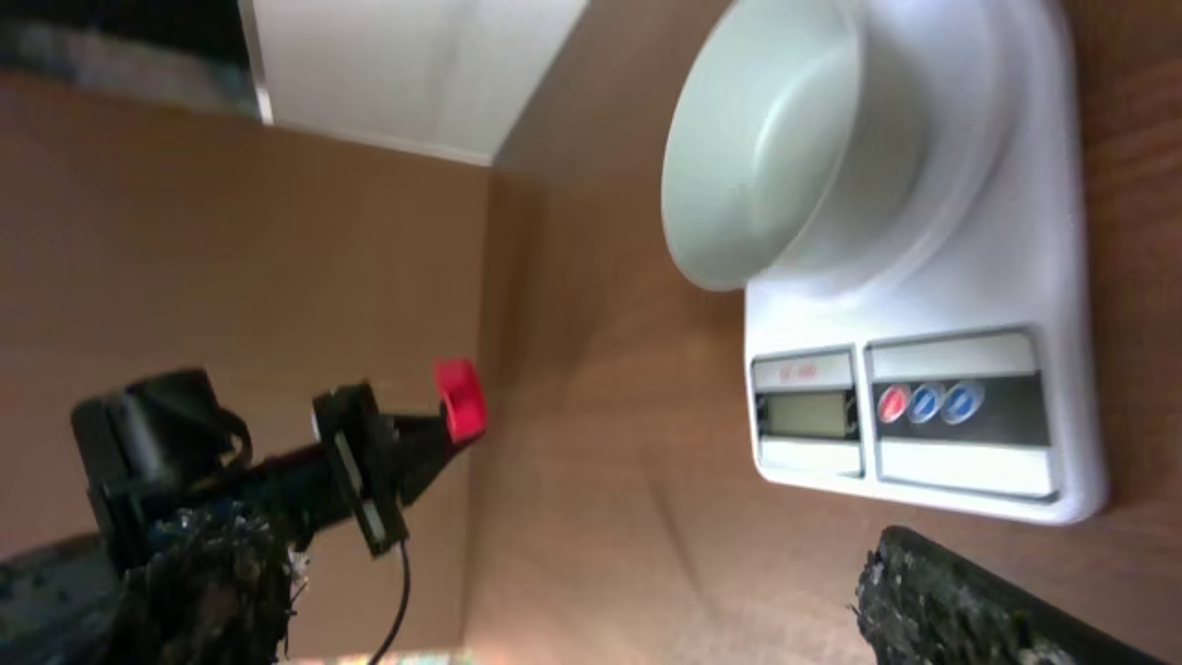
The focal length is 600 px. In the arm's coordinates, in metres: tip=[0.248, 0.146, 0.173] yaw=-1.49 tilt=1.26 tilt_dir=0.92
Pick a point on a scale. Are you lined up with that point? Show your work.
Scale: pixel (920, 394)
Spot straight below the gripper: right of the picture
Error right in the picture ≈ -0.064 m
Error up in the picture ≈ 0.045 m
Picture right, in the arm's axes = (cos(yaw), sin(yaw)) = (cos(-1.49), sin(-1.49)) = (0.081, -0.997)
Picture up, in the arm's axes = (-sin(yaw), cos(yaw)) = (0.997, 0.081)
Move = error right × picture right + error up × picture up = -0.064 × (0.081, -0.997) + 0.045 × (0.997, 0.081) = (0.040, 0.067) m
New position = tip + move = (0.248, 0.146) + (0.040, 0.067) = (0.288, 0.213) m
Distance to move = √(0.040² + 0.067²) = 0.078 m
Lined up (within 0.02 m)? 0.078 ≥ 0.02, so no
